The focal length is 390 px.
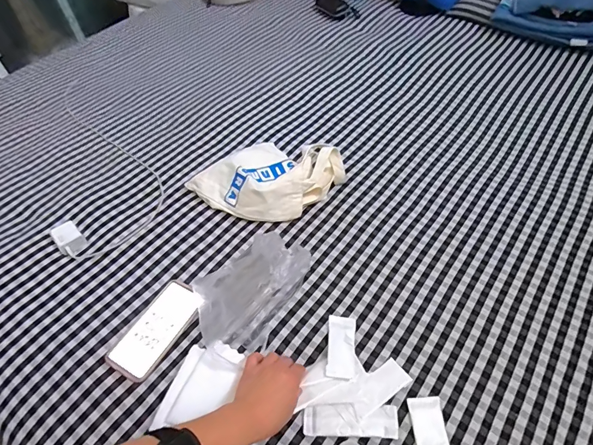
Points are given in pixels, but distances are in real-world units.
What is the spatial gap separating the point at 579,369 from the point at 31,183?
1204 millimetres

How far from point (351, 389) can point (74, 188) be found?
77.9cm

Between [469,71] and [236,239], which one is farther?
[469,71]

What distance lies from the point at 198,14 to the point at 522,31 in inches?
46.11

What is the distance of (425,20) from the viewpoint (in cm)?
133.9

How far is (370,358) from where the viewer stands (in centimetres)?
59.8

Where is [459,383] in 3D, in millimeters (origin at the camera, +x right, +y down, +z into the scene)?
(238, 236, 564)

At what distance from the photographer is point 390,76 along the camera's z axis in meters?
1.160

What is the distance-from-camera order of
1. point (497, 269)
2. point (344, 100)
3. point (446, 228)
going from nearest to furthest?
point (497, 269) → point (446, 228) → point (344, 100)

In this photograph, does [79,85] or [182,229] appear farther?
[79,85]

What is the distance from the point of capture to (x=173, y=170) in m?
0.898

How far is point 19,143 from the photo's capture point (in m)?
1.058

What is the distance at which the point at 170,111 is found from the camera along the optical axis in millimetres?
1149

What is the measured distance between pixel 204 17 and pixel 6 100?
2.580 ft

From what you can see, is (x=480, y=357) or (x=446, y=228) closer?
(x=480, y=357)

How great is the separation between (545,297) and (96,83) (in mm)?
1371

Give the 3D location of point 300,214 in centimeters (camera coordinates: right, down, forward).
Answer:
(0.7, -1.6, 78.5)

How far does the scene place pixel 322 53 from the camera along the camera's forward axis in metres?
1.270

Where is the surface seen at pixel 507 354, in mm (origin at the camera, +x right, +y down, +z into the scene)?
(323, 202, 590)

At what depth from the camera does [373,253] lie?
2.402 ft

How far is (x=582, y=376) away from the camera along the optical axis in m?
0.570

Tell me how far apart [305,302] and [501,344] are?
12.43 inches

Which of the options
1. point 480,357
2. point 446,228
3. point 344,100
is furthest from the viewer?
point 344,100
